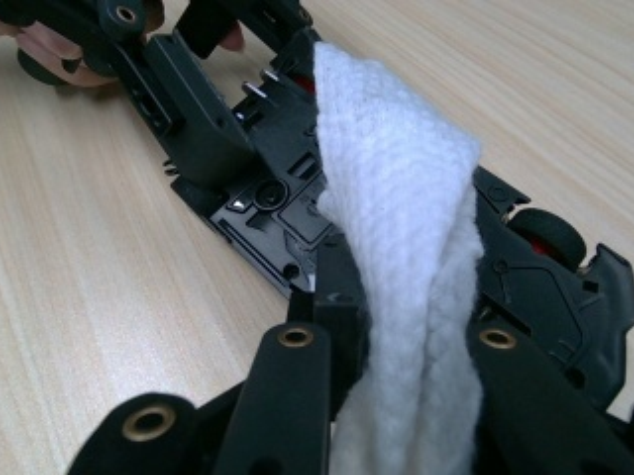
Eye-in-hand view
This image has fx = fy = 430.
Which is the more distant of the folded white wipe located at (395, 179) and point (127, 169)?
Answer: point (127, 169)
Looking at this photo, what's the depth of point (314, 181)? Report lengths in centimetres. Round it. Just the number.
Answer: 12
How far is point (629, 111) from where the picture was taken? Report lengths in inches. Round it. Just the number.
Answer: 7
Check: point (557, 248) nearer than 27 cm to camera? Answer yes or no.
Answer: Yes
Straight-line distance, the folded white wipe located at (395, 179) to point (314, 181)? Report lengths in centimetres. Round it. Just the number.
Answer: 4
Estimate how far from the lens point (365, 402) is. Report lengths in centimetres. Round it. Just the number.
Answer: 7
